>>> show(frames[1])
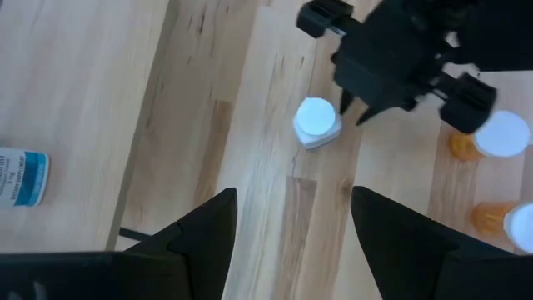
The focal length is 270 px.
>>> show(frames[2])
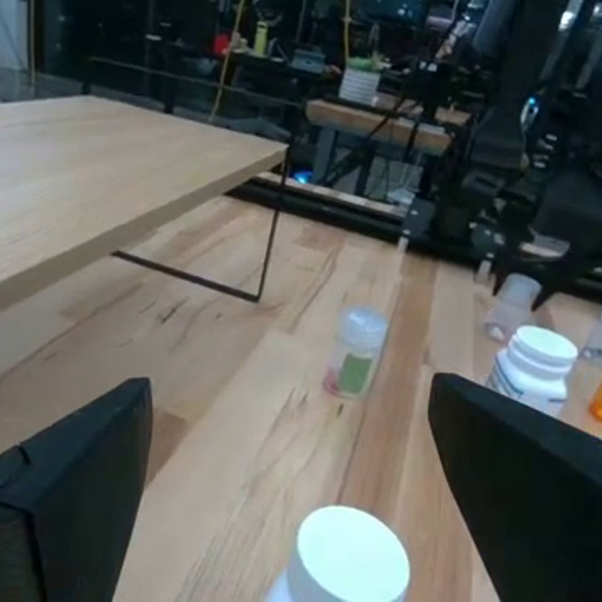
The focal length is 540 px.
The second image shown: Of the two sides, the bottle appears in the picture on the right.
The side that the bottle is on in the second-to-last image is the left.
